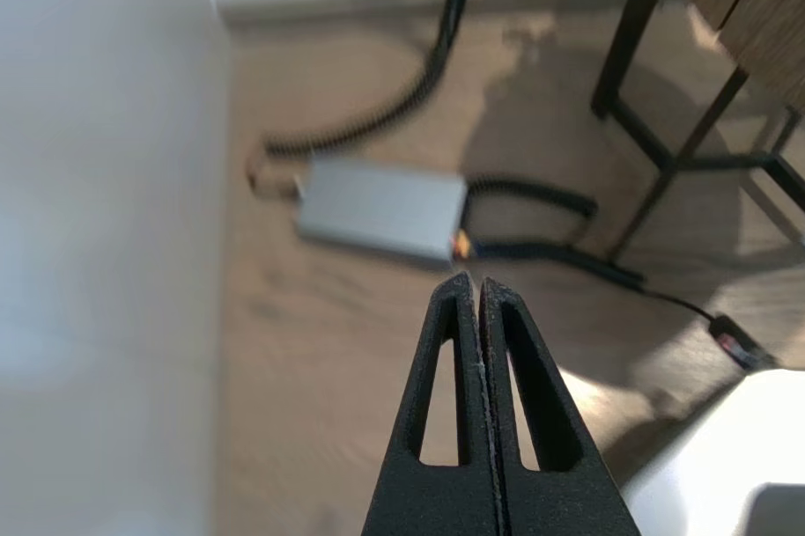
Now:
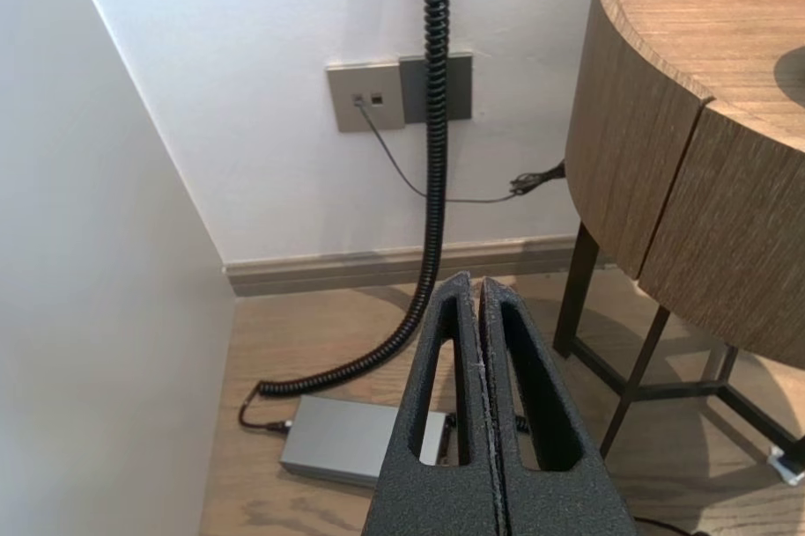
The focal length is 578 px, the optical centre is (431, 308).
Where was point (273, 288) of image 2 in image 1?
[273, 29]
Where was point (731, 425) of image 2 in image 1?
[772, 201]
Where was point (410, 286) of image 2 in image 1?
[430, 30]
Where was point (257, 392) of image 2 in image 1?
[263, 147]
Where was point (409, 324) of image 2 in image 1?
[428, 80]
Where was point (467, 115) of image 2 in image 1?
out of view
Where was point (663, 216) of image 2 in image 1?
out of view
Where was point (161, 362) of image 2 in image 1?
[155, 121]
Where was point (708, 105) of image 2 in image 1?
out of view
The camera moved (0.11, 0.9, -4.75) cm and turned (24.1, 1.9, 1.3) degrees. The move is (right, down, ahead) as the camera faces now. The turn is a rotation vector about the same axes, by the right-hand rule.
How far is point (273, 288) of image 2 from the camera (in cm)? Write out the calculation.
Match in image 1: (273, 29)
Lens distortion: small
With the camera's turn undone = (273, 29) rotated by (-24.1, -1.9, -1.3) degrees = (266, 293)
Disparity in x = 266 − 273 = -7 px, too small to triangulate
Depth ≈ 101.9 cm
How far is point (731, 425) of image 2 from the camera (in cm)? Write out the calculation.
Match in image 1: (772, 201)
Lens distortion: small
With the camera's turn undone = (772, 201) rotated by (-24.1, -1.9, -1.3) degrees = (750, 440)
Disparity in x = 750 − 731 = 19 px
Pixels from centre = 750 − 431 = 319 px
Depth = (focal length × move right − pixels from centre × move ahead) ÷ disparity = (578 × 0.11 − 319 × (-4.75)) ÷ 19 = (63.58 − (-1515.25)) ÷ 19 = 1578.83 ÷ 19 = 83.1 cm
